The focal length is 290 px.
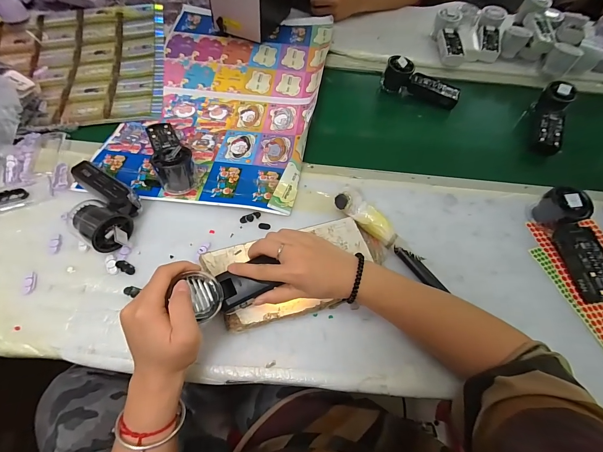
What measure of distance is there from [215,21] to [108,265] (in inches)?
24.11

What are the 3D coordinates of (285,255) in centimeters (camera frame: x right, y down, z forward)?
(-1.7, 3.2, 31.2)

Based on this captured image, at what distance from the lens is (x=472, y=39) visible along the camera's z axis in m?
0.735

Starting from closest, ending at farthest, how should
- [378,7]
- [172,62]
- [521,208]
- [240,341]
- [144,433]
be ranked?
[144,433] → [240,341] → [521,208] → [172,62] → [378,7]

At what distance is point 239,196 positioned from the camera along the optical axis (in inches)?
17.80

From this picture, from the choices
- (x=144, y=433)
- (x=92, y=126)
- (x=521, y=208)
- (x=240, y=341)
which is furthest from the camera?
(x=92, y=126)

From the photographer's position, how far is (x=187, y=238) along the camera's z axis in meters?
0.418

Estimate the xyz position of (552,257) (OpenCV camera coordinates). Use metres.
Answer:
(0.371, 0.046, 0.423)

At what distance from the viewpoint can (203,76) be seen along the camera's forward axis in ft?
2.088

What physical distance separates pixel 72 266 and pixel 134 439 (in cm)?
24.5

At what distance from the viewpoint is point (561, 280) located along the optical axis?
40.6cm

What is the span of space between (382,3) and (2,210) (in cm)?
98.9

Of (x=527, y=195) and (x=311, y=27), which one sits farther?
(x=311, y=27)

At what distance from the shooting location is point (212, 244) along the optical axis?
1.357 feet

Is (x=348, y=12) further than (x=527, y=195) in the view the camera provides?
Yes

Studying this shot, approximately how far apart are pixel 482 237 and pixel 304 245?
302 mm

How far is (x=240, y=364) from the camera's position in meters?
0.340

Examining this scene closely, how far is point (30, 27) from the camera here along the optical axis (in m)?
0.700

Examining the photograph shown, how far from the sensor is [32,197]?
43.5 centimetres

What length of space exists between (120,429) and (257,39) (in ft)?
2.465

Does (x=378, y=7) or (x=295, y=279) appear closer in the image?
(x=295, y=279)

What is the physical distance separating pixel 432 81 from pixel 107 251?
2.239 ft

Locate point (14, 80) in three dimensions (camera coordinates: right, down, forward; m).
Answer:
(-0.536, -0.271, 0.535)
